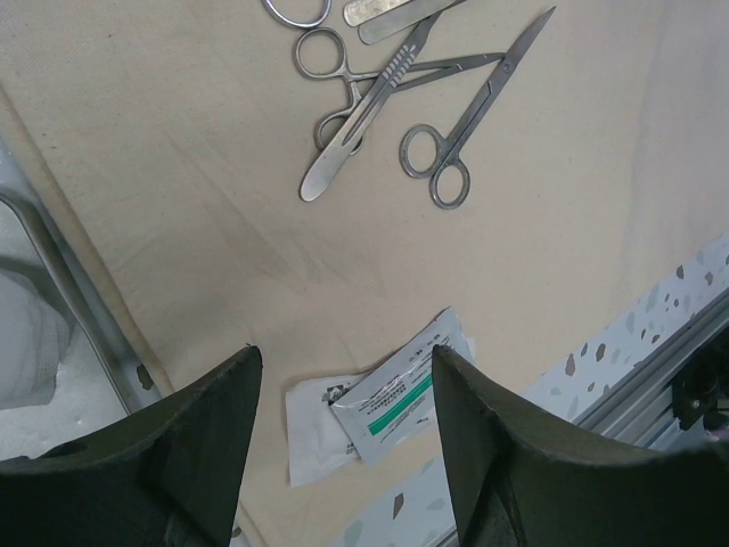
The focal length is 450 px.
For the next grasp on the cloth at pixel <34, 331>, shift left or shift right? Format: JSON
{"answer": "left"}
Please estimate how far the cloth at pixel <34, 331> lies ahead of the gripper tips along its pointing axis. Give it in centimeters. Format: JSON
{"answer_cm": 0.7}
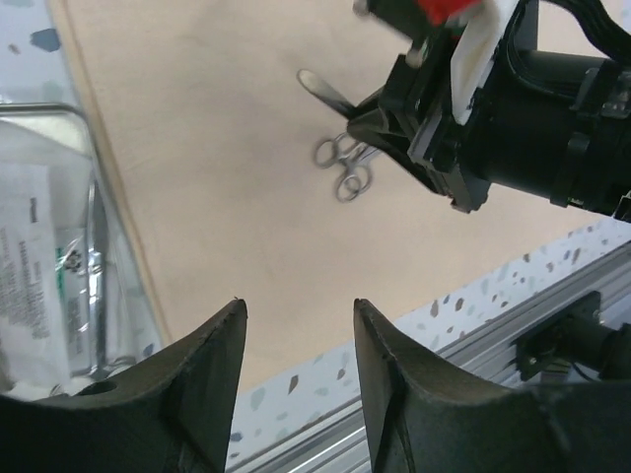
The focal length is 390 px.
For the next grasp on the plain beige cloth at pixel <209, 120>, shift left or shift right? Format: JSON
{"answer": "left"}
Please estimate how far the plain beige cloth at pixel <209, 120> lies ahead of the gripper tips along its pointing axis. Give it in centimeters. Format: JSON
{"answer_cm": 15.1}
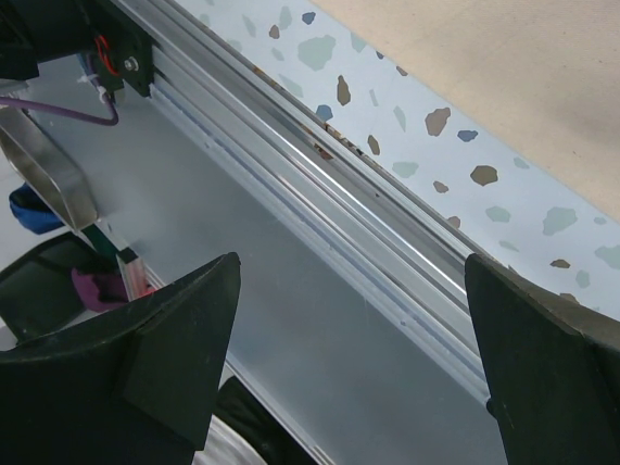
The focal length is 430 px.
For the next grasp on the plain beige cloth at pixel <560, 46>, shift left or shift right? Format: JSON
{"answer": "right"}
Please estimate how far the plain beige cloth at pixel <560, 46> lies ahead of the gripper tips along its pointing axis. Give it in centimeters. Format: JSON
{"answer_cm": 8.3}
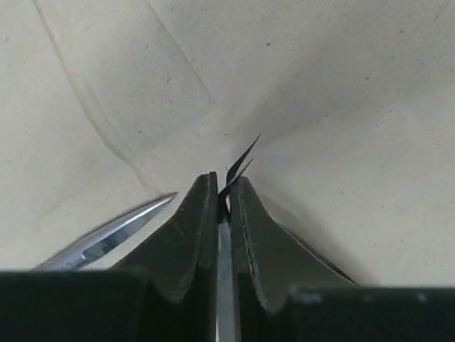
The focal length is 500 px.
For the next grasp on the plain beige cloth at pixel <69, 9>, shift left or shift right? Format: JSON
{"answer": "left"}
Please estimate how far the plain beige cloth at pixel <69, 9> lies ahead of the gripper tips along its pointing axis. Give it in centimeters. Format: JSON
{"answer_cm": 3.9}
